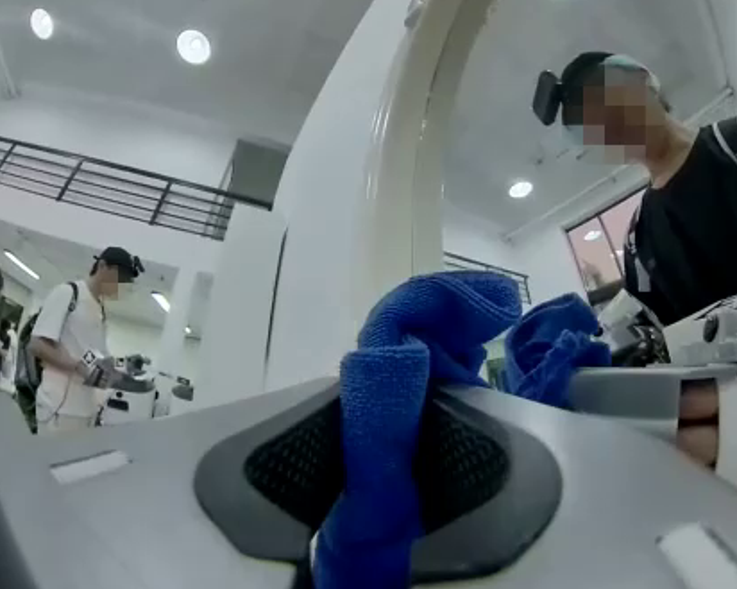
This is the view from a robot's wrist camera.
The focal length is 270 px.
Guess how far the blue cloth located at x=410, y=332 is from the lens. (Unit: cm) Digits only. 10.0
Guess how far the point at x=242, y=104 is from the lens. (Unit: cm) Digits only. 337.3
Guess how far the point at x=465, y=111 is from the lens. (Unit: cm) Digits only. 358.7
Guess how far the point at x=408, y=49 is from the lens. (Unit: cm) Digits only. 19.2
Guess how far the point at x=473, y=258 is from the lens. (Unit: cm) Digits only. 527.5
